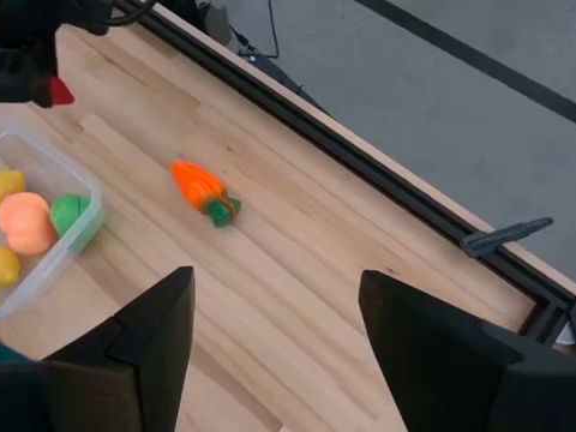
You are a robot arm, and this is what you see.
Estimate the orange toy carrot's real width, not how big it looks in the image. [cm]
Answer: 3.9 centimetres
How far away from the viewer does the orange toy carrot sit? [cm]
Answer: 40.9 centimetres
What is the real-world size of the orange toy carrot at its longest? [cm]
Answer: 9.1 centimetres
